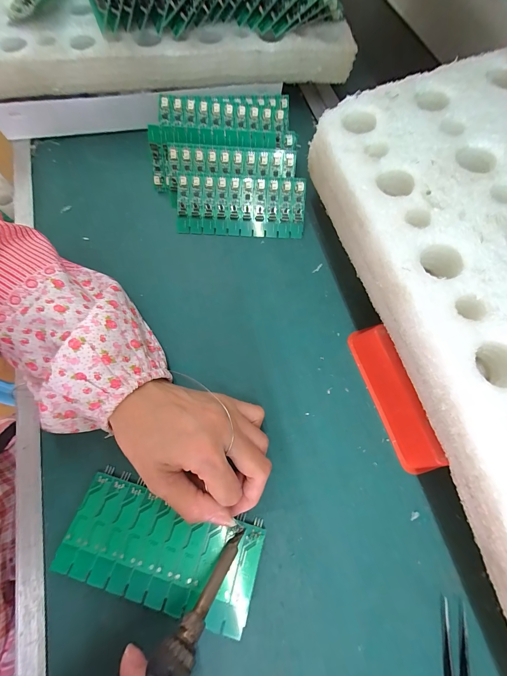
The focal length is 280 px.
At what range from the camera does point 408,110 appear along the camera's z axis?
0.222 meters

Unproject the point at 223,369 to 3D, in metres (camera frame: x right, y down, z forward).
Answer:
(-0.028, 0.029, 0.255)

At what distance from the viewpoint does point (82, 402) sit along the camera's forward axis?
192mm

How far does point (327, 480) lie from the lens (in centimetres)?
22.7

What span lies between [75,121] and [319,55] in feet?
1.003

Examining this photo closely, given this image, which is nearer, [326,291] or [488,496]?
[488,496]

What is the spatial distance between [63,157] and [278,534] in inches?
18.22

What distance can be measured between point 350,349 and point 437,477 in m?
0.125

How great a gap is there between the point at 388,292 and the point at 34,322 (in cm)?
26.1

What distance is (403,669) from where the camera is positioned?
0.608ft

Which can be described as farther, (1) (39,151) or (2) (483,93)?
(1) (39,151)

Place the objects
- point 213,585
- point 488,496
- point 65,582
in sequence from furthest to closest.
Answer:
point 65,582, point 213,585, point 488,496

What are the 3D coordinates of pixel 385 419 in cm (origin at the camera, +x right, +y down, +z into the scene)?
(11.6, 7.1, 24.3)

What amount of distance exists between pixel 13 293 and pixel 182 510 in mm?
203

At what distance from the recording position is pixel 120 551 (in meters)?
0.199

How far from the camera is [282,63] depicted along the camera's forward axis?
12.97 inches

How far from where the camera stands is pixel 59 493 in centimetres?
22.2

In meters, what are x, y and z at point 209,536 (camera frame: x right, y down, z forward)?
(-0.033, 0.148, 0.207)

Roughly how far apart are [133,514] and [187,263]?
23.5 centimetres

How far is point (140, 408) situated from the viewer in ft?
0.633

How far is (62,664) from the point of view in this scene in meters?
0.177

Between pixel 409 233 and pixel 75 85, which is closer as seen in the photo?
pixel 409 233

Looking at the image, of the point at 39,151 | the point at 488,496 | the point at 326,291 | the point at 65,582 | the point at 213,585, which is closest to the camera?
the point at 488,496
